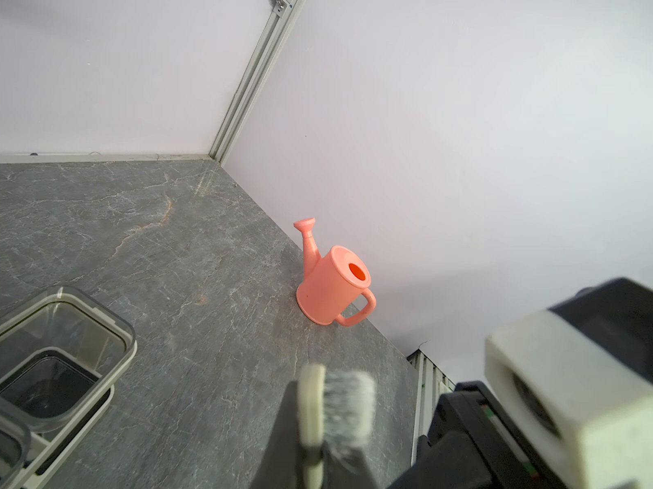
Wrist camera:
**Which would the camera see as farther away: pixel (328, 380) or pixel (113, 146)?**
pixel (113, 146)

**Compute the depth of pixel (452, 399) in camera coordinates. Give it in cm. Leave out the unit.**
14.1

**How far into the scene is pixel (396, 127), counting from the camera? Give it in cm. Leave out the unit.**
59.9

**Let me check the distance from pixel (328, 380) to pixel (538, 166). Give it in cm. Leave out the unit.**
63.3

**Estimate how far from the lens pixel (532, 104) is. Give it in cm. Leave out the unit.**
52.1

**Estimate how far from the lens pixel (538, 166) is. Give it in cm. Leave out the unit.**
54.4

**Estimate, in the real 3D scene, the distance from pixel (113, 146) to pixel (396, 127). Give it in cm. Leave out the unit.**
56.6

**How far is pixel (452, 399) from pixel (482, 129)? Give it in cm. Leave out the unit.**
55.2

